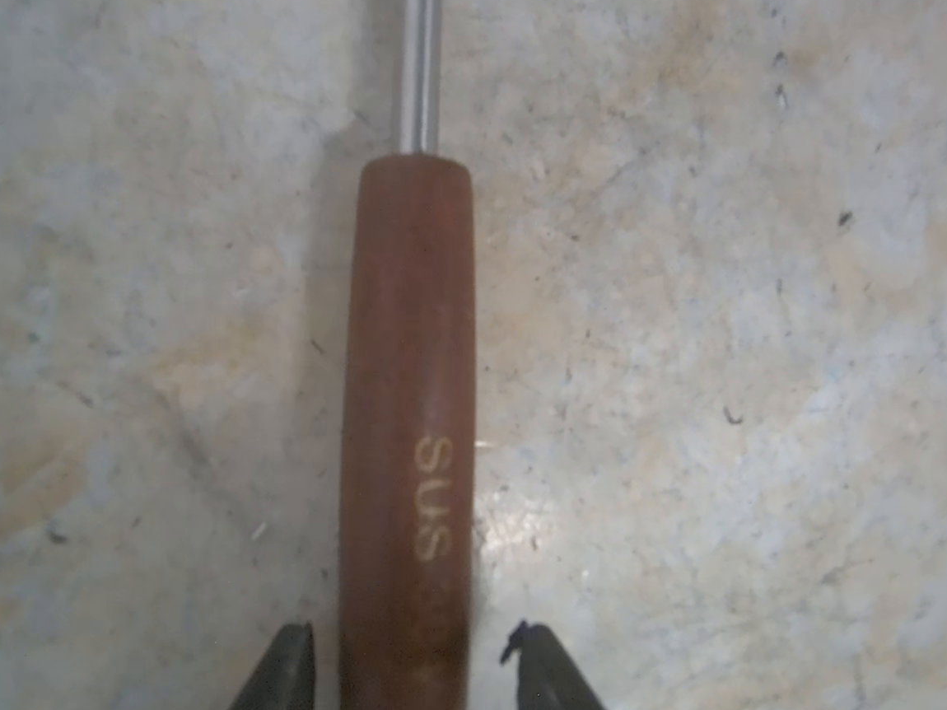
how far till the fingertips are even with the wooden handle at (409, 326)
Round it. 1 cm
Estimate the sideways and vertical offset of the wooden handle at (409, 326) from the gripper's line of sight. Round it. 0 cm to the right / 5 cm up
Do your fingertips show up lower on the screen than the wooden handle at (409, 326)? yes
